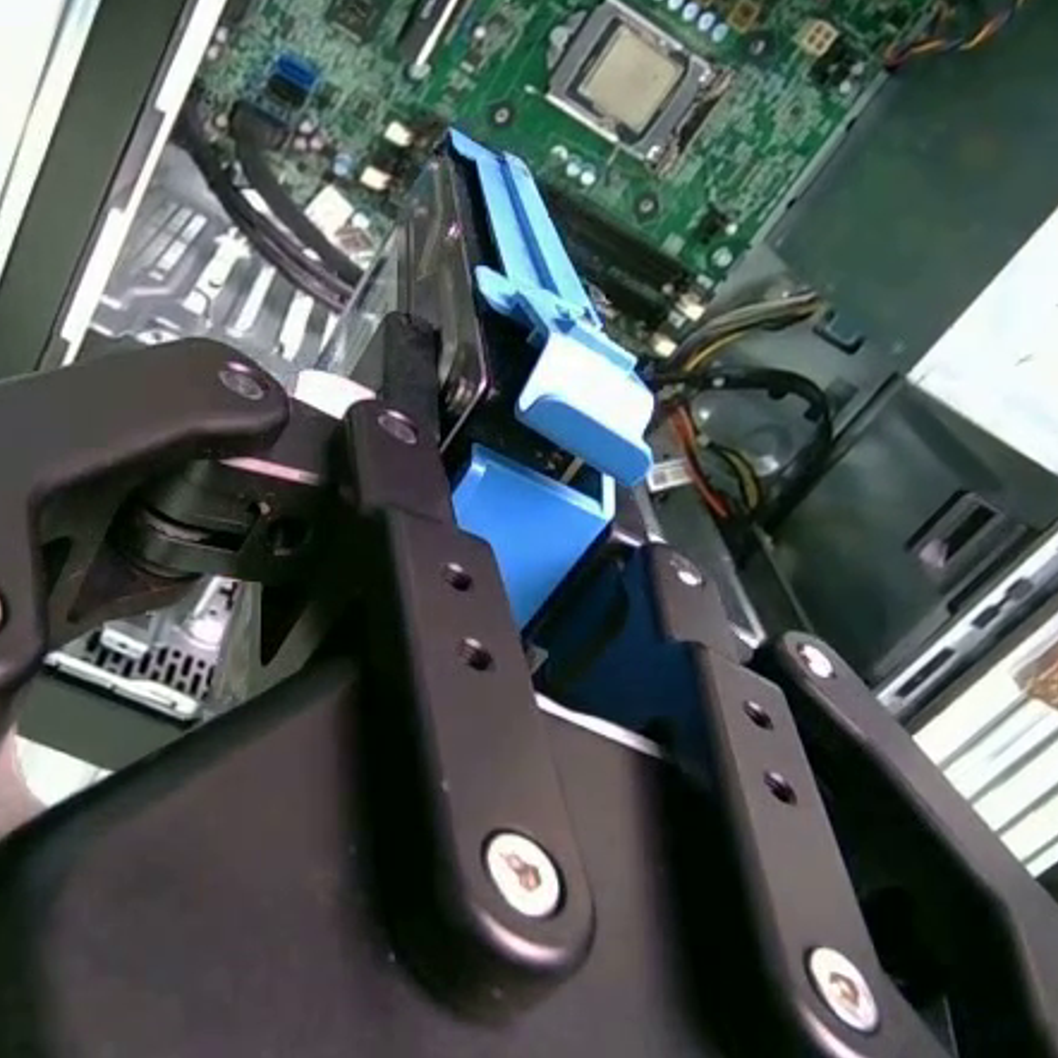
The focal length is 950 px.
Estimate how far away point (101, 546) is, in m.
0.103
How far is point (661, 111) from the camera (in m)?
0.387
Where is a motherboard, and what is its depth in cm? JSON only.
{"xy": [671, 61], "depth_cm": 37.7}
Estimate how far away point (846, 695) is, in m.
0.113
